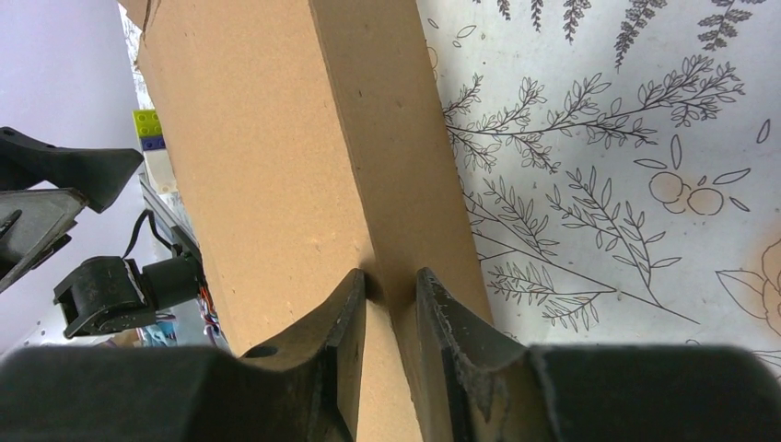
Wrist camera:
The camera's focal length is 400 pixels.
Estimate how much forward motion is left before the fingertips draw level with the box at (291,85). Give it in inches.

Still 2.0 inches.

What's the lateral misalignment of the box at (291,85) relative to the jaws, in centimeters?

3.7 centimeters to the left or so.

